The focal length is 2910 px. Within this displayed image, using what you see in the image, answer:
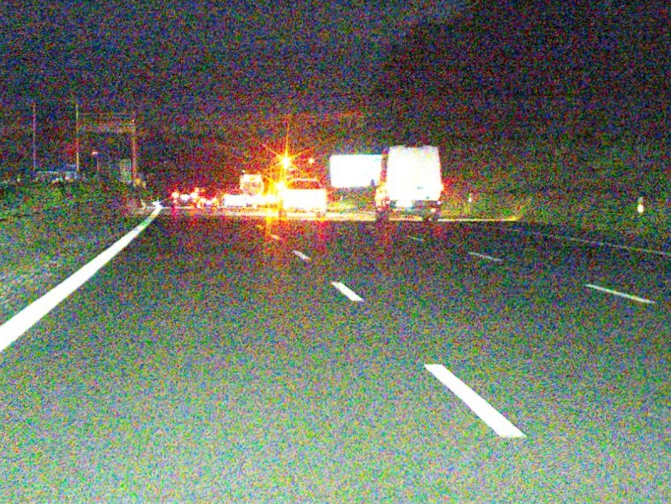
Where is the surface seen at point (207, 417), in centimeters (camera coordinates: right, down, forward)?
(-79, 102, 1806)

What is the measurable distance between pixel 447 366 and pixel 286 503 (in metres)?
9.38

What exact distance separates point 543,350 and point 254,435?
8.32m

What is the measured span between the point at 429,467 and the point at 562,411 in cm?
350

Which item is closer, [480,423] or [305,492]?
[305,492]

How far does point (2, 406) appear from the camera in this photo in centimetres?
1877

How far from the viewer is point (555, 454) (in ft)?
52.3

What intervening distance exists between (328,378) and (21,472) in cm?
627

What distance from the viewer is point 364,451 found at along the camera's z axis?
15796mm

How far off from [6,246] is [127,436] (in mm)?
23597

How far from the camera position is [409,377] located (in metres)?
21.2

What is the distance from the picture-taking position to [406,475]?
14845 mm

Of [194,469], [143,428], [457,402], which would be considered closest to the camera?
[194,469]

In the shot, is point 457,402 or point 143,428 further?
point 457,402

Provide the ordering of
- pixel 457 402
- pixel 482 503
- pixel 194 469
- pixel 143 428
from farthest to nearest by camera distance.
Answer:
pixel 457 402 → pixel 143 428 → pixel 194 469 → pixel 482 503

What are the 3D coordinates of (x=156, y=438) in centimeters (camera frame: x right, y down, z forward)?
(-102, 106, 1665)

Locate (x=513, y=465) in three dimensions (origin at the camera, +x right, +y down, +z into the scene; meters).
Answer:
(0.93, 1.11, 15.35)

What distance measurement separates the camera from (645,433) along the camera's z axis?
17.2 metres

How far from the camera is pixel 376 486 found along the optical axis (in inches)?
567

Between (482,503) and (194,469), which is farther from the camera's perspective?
(194,469)

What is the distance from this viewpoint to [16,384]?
20.7 metres

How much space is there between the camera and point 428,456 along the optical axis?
15.7 metres

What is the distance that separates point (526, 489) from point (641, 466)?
116cm
